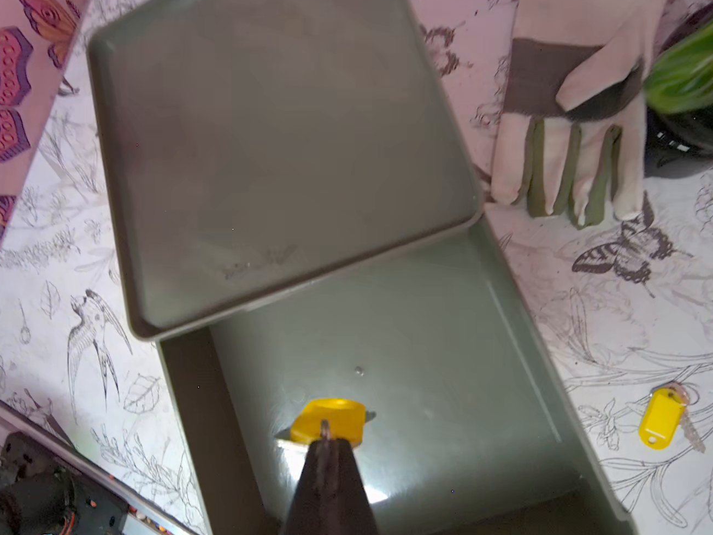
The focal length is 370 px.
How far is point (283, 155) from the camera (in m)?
0.206
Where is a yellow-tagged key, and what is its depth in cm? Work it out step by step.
Pixel: (666, 407)
Edge pixels: (650, 446), (673, 389)
Span in the image = √((673 − 650)² + (446 − 389)²) = 61 px
Real span ≈ 4.9 cm
Depth = focal length × real span / span in the image = 370 × 4.9 / 61 = 29.7 cm
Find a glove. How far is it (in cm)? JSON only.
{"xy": [572, 131], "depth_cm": 34.9}
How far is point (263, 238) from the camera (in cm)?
20.3
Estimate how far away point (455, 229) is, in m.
0.172
